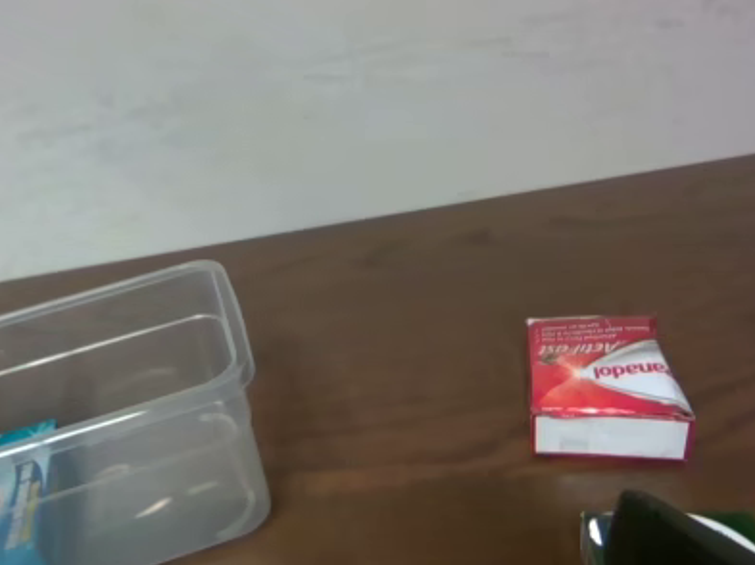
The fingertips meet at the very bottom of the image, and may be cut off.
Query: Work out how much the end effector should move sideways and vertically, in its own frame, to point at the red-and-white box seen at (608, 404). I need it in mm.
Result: Right: 146 mm and down: 92 mm.
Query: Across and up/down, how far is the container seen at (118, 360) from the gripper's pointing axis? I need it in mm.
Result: Left: 111 mm and down: 114 mm.
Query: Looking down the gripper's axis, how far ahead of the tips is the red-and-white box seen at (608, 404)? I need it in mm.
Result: 178 mm.
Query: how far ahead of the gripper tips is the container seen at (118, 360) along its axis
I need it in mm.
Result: 258 mm.
